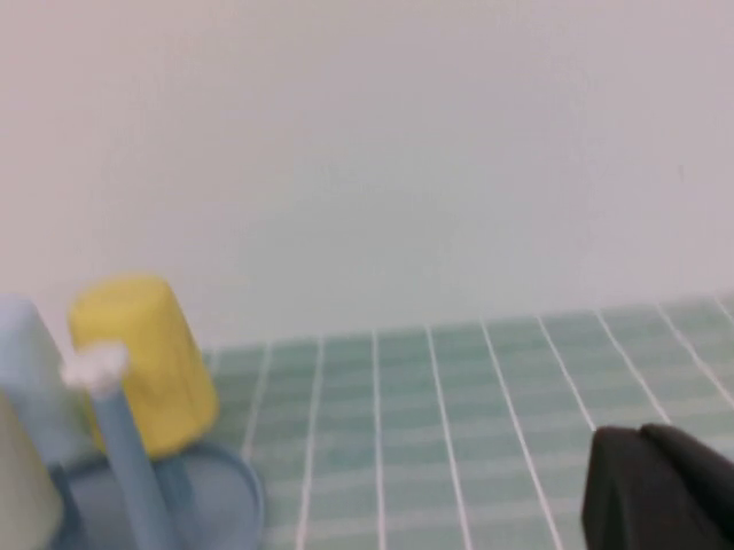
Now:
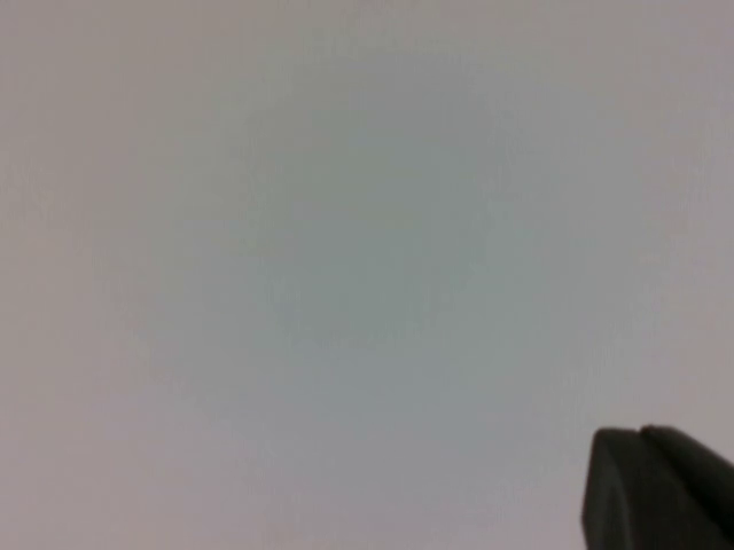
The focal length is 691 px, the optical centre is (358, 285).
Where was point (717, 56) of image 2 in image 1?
out of view
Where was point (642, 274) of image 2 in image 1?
out of view
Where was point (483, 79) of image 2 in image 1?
out of view
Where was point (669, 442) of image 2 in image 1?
on the gripper
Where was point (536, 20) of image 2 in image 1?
out of view
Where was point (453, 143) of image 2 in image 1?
out of view
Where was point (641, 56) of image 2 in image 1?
out of view
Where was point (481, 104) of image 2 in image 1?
out of view
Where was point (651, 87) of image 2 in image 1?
out of view
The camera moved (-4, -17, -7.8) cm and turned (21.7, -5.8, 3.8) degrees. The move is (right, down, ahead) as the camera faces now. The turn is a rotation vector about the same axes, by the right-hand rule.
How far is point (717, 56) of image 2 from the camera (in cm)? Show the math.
Same point in image 1: out of view, so can't triangulate
Depth by eye ≈ 34.9 cm
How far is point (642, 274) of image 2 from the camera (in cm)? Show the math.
Same point in image 1: out of view, so can't triangulate
Depth by eye ≈ 36.9 cm
